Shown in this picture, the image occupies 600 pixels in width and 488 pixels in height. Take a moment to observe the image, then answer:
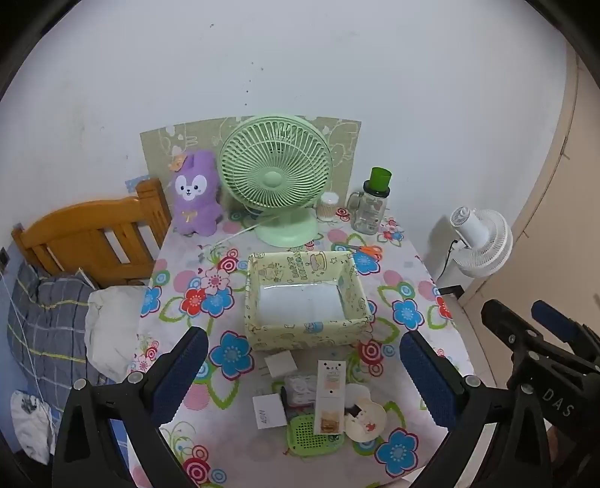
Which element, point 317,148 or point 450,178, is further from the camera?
point 450,178

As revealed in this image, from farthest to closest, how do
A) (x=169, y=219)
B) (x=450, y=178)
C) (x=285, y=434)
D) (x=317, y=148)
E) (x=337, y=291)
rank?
1. (x=450, y=178)
2. (x=169, y=219)
3. (x=337, y=291)
4. (x=317, y=148)
5. (x=285, y=434)

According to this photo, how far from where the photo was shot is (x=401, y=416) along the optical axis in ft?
1.041

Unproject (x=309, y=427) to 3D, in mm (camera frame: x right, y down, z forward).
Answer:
(11, 264, 300)

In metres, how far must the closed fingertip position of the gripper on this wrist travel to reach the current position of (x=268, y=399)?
0.263

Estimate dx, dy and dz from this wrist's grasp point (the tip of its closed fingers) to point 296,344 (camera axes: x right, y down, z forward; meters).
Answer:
(-0.011, 0.103, 0.243)

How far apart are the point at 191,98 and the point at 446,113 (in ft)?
2.388

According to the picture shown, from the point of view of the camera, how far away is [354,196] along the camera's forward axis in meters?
0.597

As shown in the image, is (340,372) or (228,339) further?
(228,339)

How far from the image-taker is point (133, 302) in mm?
486

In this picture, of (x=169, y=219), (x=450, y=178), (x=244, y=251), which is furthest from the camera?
(x=450, y=178)

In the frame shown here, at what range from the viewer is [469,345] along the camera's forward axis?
3.786ft

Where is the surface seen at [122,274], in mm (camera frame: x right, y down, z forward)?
(-725, 48, 717)

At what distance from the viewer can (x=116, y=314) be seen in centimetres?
45.2

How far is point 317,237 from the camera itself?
613mm

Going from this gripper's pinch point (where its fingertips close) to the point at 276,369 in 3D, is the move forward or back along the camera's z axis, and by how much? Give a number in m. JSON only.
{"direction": "forward", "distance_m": 0.222}

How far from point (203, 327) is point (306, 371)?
0.705ft

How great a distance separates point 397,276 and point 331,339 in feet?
0.882

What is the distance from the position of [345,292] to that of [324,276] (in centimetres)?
5.9

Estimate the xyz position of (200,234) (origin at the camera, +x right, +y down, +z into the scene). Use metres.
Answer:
(-0.281, -0.077, 0.586)

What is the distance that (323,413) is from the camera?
28.8 centimetres

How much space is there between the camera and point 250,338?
0.344m

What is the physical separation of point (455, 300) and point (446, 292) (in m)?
0.107

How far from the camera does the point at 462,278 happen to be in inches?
51.08

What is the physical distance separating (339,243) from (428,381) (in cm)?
54.0

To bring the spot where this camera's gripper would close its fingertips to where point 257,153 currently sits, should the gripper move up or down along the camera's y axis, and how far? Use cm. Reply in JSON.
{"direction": "up", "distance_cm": 21.7}

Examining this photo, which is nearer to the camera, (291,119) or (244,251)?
(291,119)
